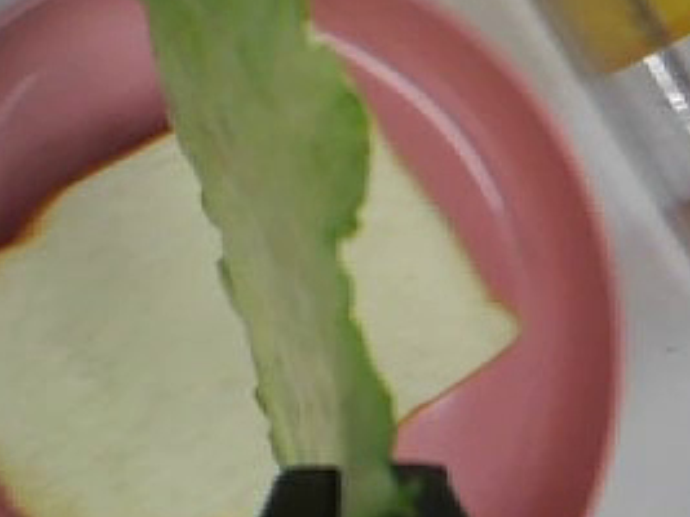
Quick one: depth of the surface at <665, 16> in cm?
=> Looking through the camera, the surface at <665, 16> is about 35.2 centimetres away.
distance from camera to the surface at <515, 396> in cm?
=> Looking through the camera, the surface at <515, 396> is about 37.4 centimetres away.
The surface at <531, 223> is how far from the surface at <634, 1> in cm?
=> The straight-line distance between the surface at <634, 1> and the surface at <531, 223> is 7.0 centimetres.
